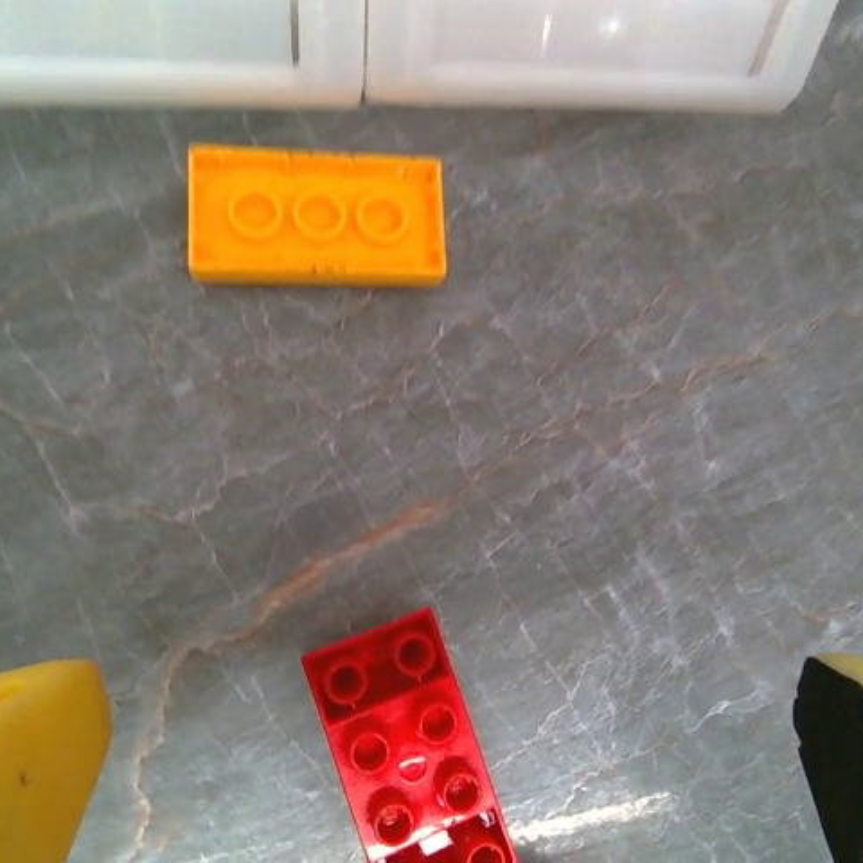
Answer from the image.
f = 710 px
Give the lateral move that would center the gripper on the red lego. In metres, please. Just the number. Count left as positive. 0.007
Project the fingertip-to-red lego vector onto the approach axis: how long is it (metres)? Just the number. 0.043
